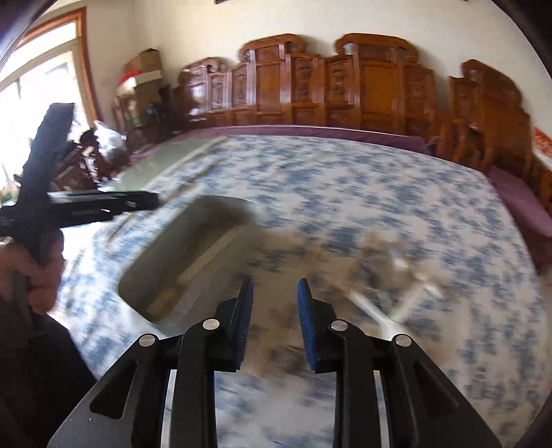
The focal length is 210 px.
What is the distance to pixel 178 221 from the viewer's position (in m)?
0.30

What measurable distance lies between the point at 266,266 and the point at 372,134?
106.0cm

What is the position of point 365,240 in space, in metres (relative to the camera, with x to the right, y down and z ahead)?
(0.131, 0.012, 0.290)

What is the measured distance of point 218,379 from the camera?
6.74 inches

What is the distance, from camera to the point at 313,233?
1.035ft

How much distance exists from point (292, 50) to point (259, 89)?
0.37 metres

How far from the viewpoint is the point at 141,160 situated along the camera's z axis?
81.5 cm

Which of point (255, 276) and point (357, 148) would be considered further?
point (357, 148)

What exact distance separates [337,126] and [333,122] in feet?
0.13

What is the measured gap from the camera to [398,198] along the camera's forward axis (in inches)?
14.07

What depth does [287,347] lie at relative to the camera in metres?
0.19

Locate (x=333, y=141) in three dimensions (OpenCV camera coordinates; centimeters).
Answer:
(18.5, -28.8, 61.0)

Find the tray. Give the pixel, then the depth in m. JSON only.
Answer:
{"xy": [166, 262], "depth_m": 0.290}

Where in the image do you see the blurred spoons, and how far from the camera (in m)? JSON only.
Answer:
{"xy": [372, 310], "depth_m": 0.209}

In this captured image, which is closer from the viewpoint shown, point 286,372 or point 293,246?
point 286,372

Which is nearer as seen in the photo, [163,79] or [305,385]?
[305,385]

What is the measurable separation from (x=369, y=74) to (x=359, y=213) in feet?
3.68

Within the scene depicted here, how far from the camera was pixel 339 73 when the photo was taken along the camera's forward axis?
971 mm

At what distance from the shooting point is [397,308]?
0.670 ft
